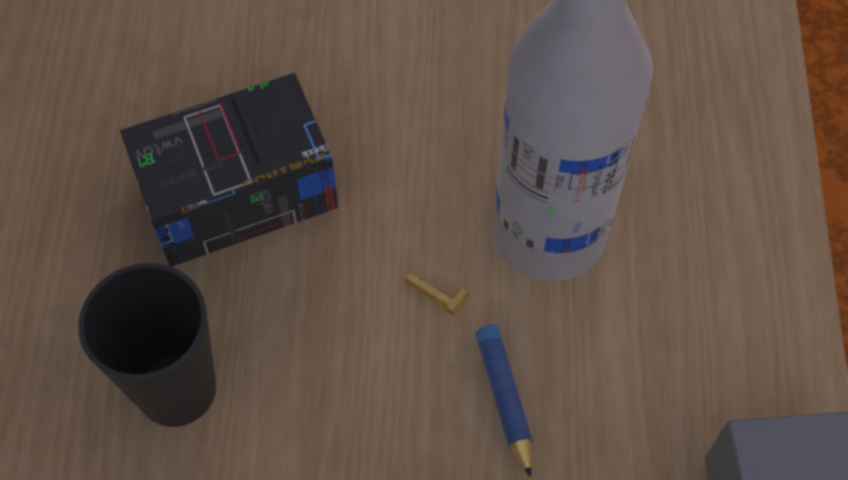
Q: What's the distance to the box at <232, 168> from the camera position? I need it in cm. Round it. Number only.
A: 77
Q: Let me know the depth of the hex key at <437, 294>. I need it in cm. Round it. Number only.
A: 79
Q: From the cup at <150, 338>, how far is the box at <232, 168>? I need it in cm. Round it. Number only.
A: 12
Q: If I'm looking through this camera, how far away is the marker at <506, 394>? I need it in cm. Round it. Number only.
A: 75
